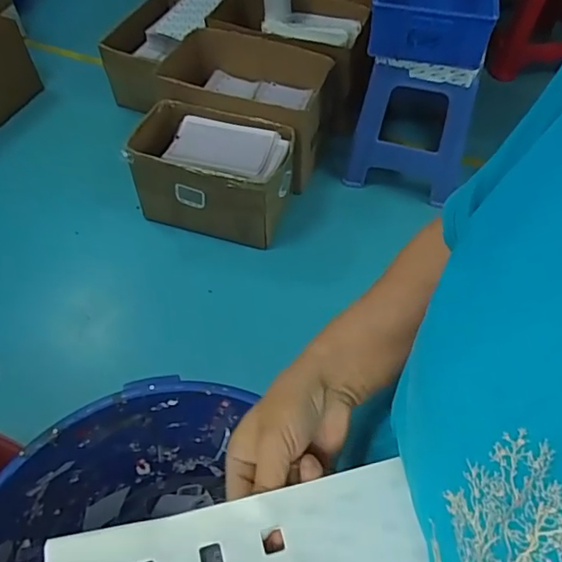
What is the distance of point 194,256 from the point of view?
1585 mm

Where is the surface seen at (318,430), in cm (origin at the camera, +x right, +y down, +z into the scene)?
(2.5, 10.0, 35.2)

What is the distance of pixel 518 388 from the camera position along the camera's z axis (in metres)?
0.223

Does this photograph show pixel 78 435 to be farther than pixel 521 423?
Yes

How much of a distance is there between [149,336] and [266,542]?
1265 millimetres

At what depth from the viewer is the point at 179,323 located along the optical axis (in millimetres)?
1540

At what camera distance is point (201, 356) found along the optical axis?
1554 millimetres

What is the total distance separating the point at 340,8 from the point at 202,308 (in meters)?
1.235

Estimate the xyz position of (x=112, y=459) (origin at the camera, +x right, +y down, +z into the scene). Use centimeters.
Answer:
(-26.8, 28.3, 84.2)

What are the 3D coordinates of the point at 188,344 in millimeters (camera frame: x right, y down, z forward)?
(-268, 186, 1544)

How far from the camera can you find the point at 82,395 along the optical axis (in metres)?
1.452

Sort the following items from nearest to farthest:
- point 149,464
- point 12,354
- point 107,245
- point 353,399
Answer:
point 353,399
point 149,464
point 12,354
point 107,245

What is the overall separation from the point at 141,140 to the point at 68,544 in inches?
54.02

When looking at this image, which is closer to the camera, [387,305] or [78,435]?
[387,305]

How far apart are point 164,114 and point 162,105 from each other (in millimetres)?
25

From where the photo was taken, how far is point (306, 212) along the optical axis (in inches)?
66.61

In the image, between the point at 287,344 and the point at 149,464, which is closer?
the point at 149,464

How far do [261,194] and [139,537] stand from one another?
3.930ft

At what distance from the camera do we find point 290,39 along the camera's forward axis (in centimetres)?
171.8

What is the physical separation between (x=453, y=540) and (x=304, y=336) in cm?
137.8

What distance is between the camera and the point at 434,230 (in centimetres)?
40.5

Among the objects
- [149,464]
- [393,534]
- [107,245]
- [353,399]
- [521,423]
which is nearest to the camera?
[521,423]

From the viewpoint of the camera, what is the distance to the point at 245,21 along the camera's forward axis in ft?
6.532
